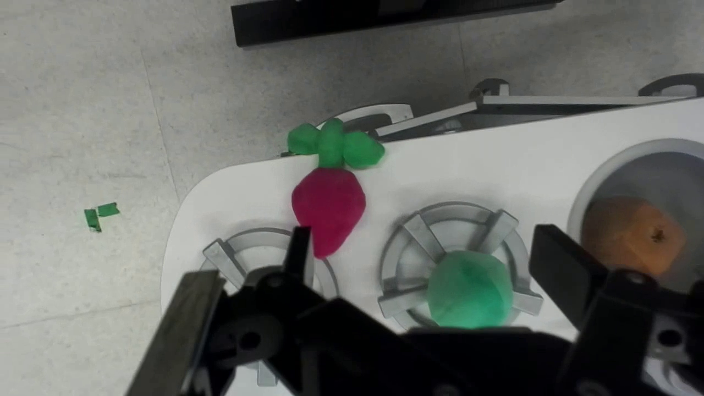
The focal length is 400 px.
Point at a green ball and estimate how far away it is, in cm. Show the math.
Pixel: (470, 290)
Edge pixels: (427, 289), (511, 289)
Apparent size = 511 - 427 = 84 px
Physical size ≈ 6.0 cm
Depth = focal length * physical size / apparent size = 400 * 6.0 / 84 = 28.6 cm
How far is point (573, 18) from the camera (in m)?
0.739
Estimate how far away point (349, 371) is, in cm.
8.2
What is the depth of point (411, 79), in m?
0.758
